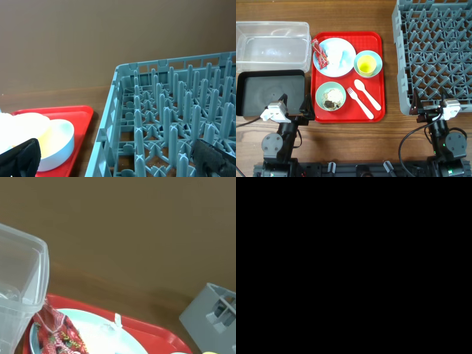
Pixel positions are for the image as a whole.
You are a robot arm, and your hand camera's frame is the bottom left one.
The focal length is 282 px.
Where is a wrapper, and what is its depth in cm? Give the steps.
Location: (62, 347)
Endpoints: (39, 344), (75, 328)
Apparent span = √((75 − 39)² + (344 − 328)²) = 39 px
Real span ≈ 5.1 cm
Depth = focal length × real span ÷ apparent span = 282 × 5.1 ÷ 39 = 36.9 cm
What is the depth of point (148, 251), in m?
0.64
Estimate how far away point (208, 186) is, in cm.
57.2
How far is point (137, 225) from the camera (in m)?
0.60
